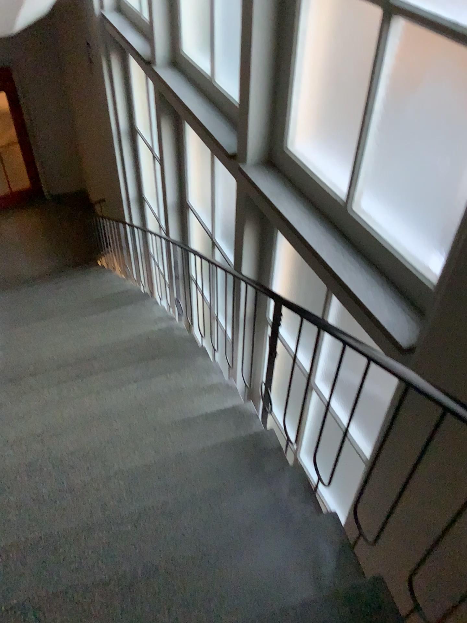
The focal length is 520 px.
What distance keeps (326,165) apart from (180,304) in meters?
2.53

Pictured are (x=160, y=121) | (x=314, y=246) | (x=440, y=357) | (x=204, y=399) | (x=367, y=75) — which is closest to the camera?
(x=440, y=357)

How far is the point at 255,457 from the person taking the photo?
2590mm

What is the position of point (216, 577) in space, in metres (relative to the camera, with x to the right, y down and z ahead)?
(-0.06, 0.97, 1.84)

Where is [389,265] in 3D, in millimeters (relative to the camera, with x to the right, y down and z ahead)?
(677, -171, 2227)

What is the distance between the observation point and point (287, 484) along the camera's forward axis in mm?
2350

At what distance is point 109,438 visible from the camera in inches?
115

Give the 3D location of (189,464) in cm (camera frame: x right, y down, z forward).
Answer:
(-21, 80, 258)

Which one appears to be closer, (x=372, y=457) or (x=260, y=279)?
(x=372, y=457)

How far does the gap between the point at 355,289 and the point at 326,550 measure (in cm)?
104

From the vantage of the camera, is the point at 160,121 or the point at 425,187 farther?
the point at 160,121

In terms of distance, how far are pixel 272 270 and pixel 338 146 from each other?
1056mm

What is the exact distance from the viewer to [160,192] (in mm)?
4844

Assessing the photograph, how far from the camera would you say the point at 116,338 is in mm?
4691

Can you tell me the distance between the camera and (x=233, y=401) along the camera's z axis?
3.19 meters

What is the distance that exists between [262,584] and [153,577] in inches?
15.5

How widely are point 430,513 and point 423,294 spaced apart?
850 millimetres

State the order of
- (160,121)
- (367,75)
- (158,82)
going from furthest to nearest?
1. (160,121)
2. (158,82)
3. (367,75)

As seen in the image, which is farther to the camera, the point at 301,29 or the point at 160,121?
the point at 160,121

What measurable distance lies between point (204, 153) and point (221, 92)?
3.72 ft

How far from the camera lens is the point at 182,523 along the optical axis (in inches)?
85.0

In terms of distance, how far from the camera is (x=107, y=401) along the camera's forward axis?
11.2 ft

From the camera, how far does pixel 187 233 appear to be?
15.2 feet
